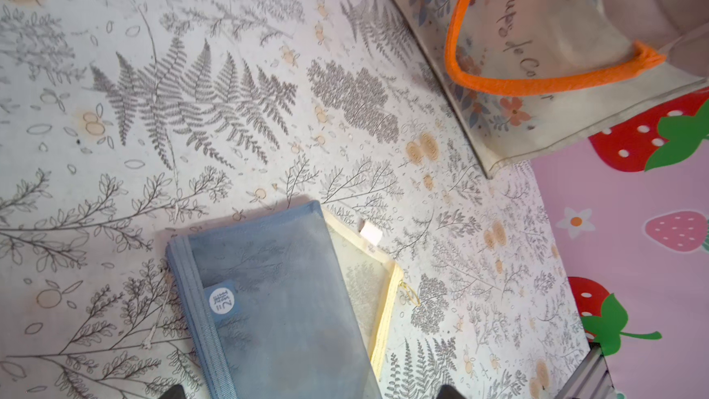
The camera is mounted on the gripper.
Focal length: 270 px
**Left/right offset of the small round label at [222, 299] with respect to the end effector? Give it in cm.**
6.0 cm to the left

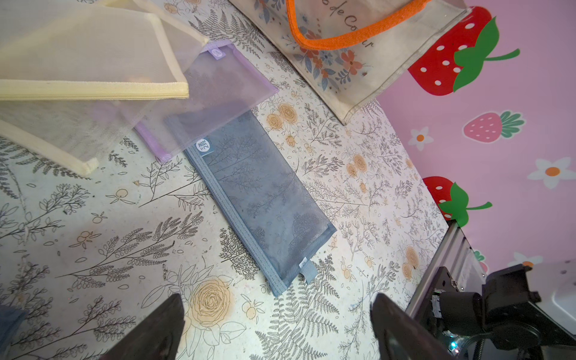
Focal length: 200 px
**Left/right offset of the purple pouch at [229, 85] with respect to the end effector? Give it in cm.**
7.7 cm to the left

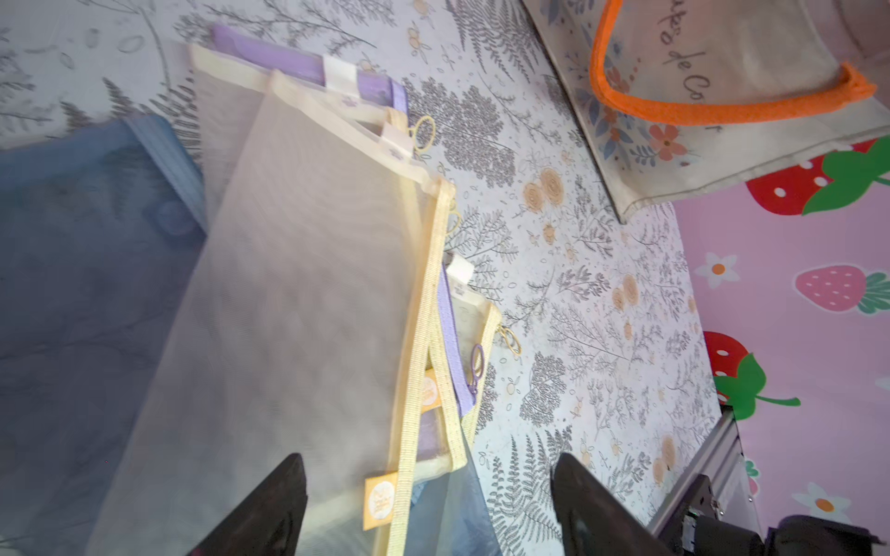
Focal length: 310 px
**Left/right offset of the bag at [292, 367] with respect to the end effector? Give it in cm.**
7.5 cm to the left

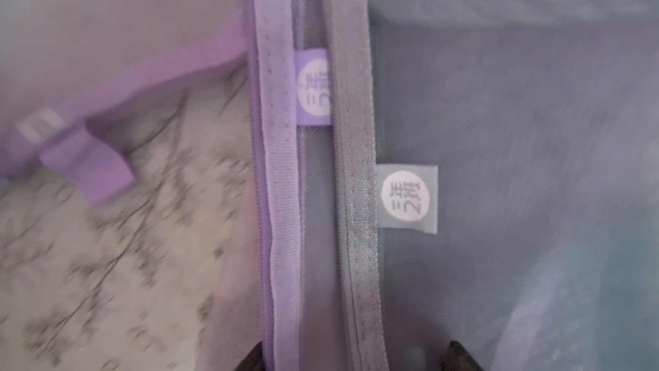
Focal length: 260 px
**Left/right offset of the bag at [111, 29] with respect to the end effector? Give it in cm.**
8.0 cm to the left

